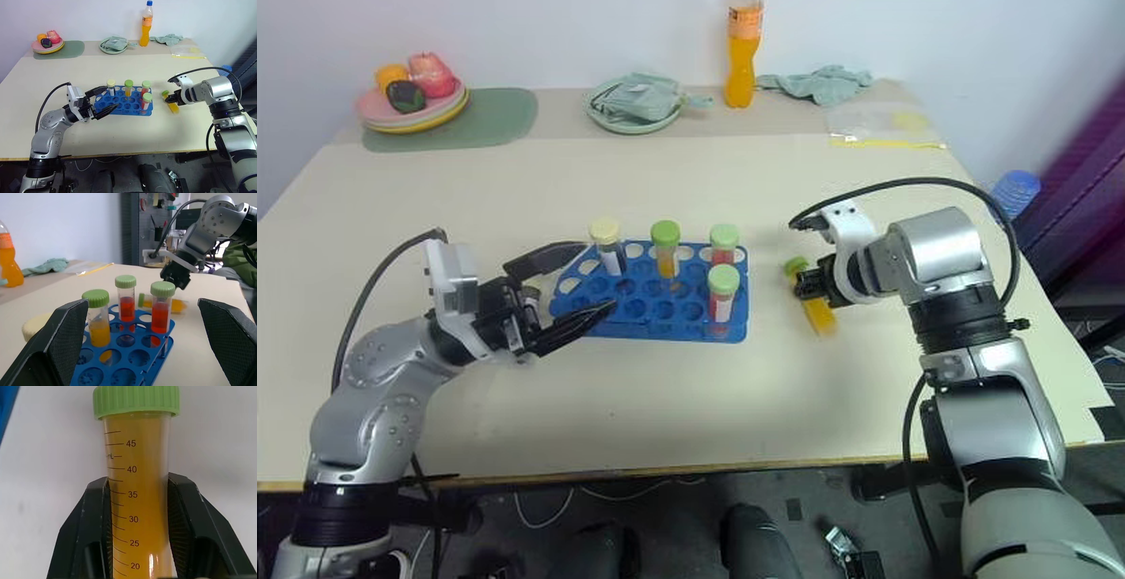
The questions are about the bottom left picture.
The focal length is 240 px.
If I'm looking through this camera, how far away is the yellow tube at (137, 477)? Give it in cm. 9
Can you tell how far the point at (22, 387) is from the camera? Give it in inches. 5
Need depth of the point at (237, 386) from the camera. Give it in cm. 11
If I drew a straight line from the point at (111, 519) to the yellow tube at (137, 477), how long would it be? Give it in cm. 2
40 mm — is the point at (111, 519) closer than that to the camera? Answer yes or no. No
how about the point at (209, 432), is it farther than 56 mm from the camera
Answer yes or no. Yes
